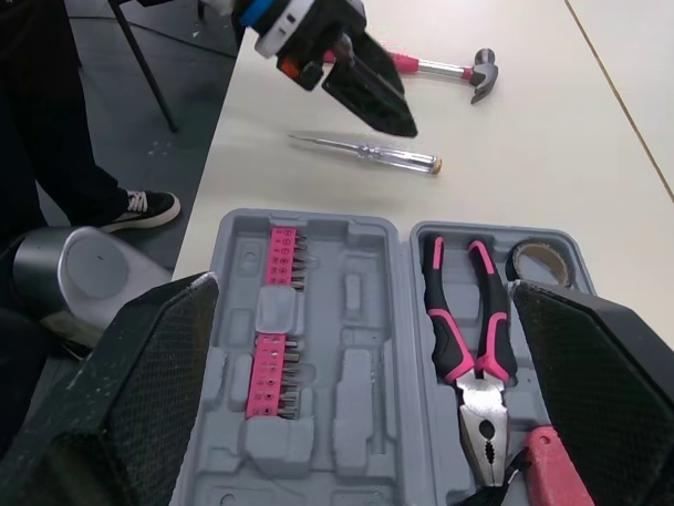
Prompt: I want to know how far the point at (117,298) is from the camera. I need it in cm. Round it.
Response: 38 centimetres

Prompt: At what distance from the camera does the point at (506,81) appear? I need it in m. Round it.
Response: 0.45 metres

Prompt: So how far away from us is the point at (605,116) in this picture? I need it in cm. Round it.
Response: 42 centimetres

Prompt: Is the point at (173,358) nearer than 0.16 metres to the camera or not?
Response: Yes

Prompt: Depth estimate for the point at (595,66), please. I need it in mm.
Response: 475 millimetres

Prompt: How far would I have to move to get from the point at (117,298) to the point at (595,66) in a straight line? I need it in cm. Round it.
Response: 55 centimetres

